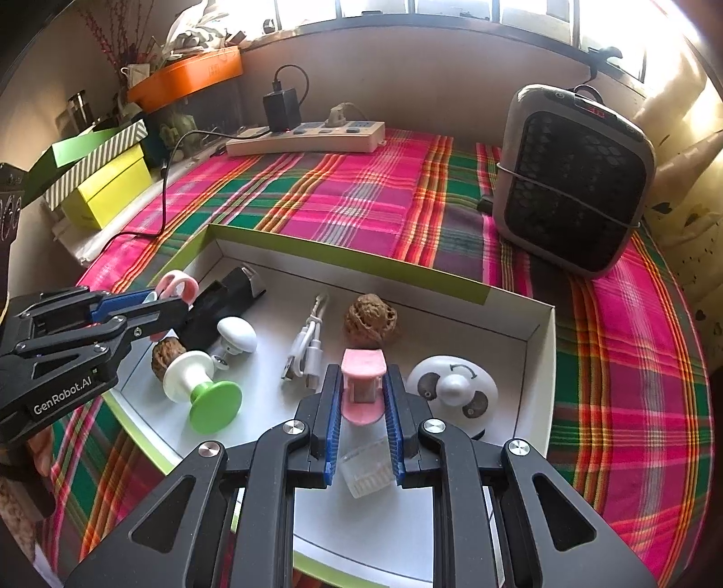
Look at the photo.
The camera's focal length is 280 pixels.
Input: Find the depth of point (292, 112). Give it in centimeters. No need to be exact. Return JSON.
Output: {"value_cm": 34}
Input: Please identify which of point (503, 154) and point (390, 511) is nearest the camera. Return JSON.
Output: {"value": "point (390, 511)"}
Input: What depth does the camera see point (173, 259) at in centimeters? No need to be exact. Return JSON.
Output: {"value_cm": 17}
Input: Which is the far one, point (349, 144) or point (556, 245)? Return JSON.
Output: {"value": "point (349, 144)"}
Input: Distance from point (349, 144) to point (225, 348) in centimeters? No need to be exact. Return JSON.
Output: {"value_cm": 30}
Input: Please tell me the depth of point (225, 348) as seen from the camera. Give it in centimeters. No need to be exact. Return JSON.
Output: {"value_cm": 14}
